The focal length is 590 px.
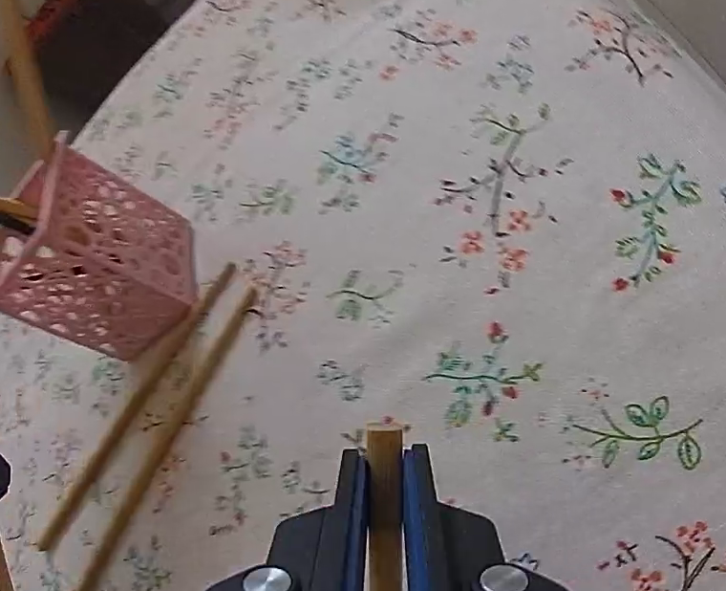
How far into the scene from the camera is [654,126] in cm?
19.7

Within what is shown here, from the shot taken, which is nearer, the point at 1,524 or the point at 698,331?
the point at 698,331

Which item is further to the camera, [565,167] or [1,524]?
[1,524]

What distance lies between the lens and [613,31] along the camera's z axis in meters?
0.222

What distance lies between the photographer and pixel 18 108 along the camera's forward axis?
902mm

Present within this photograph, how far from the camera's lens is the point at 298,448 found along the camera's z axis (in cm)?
24.0

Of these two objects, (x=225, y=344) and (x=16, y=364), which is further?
(x=16, y=364)

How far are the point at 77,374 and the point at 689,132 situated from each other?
38.4 cm

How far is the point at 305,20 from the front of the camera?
0.364 m

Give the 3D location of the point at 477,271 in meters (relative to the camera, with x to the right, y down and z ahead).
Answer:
(0.043, -0.009, 0.221)

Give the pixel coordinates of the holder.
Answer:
(100,268)

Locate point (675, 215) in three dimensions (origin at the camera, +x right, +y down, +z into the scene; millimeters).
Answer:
(108, -29, 182)

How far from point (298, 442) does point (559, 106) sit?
0.582 feet

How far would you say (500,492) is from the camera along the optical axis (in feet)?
0.608

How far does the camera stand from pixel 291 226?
0.958ft

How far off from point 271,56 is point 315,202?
14.3cm

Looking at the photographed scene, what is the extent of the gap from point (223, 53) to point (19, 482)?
35.8cm

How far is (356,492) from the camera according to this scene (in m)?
0.104
